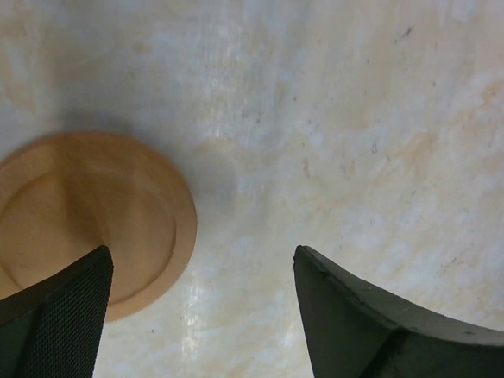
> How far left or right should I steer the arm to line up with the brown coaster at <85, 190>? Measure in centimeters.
4.5cm left
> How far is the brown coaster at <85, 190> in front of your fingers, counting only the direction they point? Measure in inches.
about 0.6in
